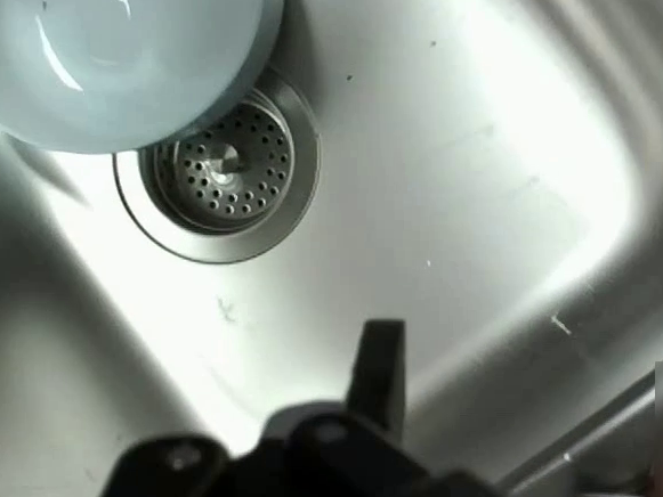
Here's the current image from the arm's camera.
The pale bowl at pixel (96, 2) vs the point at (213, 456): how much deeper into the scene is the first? Roughly 38.0cm.
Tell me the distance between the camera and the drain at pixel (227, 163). Roughly 47.7cm.
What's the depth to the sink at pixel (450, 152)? Roughly 44.0cm.
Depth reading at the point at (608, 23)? Roughly 39.9cm.
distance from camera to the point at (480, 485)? Roughly 9.5cm.
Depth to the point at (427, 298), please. Roughly 44.6cm.
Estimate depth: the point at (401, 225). Roughly 45.0cm.
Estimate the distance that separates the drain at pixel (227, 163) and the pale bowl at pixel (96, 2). Roughly 11.4cm.
